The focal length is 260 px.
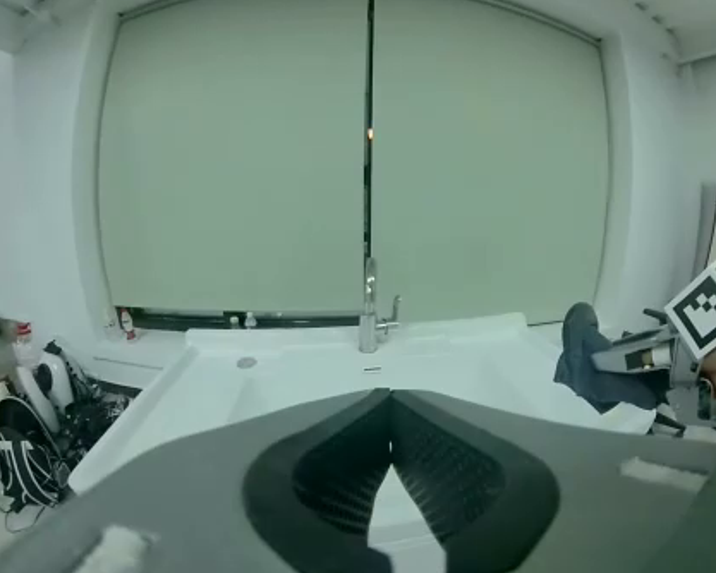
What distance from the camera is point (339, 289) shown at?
1359 millimetres

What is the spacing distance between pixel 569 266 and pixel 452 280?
2.774ft

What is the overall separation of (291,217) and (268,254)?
0.743ft

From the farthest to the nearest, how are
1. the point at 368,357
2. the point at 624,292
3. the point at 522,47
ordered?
the point at 624,292, the point at 522,47, the point at 368,357

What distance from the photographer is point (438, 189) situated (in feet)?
4.01

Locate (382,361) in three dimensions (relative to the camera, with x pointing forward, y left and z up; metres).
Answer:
(0.624, -0.057, -0.184)

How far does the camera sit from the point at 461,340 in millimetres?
680

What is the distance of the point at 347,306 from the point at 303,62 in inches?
51.11

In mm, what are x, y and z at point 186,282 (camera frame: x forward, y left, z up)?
(1328, 959, 10)

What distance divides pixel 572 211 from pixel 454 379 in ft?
4.84

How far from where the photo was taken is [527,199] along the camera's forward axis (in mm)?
1238

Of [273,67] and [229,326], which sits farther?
[229,326]

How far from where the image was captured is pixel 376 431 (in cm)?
9.6

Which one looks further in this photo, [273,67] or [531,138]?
[531,138]

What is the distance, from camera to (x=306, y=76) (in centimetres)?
105.2

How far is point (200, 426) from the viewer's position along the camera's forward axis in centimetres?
41.7

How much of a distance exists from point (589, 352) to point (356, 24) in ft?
5.40

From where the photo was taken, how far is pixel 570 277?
1379 millimetres

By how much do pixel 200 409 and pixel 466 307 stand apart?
1.33m

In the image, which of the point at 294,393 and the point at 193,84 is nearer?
the point at 294,393

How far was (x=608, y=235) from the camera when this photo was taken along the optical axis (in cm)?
128.8

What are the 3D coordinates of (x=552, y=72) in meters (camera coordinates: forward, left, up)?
(1.018, -1.174, 1.308)

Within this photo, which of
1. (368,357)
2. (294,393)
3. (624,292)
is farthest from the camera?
(624,292)
